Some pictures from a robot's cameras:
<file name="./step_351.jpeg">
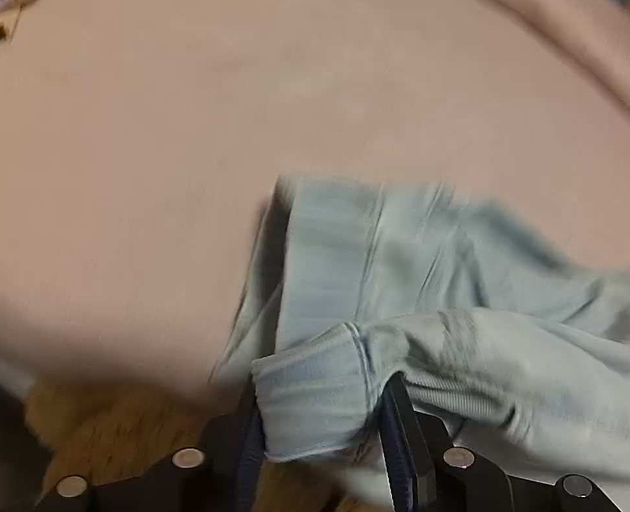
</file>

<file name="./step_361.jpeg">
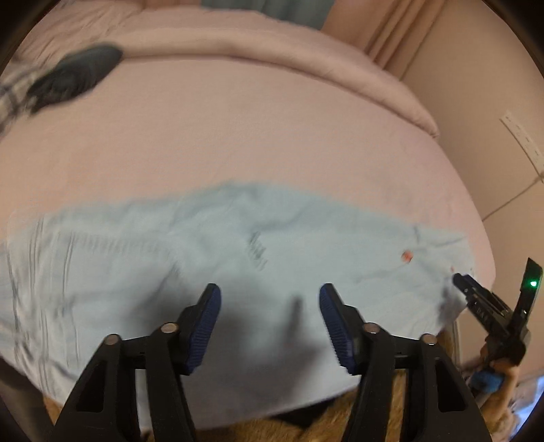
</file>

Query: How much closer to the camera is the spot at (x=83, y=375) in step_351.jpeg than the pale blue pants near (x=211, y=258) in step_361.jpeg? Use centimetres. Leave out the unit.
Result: 3.0
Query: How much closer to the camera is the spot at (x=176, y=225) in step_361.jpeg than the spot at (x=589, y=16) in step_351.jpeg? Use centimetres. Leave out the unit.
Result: 31.9
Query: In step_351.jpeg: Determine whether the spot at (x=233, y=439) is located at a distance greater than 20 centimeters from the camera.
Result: no
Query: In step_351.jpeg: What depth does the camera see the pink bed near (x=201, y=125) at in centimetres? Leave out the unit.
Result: 20.2
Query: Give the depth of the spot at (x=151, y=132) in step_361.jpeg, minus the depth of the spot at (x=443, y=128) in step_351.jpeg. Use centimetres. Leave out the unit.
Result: -4.9
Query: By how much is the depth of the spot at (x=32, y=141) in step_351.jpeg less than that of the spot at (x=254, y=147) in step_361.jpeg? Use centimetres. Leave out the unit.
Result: 8.2
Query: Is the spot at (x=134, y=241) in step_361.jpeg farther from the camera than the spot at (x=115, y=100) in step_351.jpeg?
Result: no
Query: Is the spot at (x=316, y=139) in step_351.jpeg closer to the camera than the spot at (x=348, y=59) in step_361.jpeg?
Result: yes
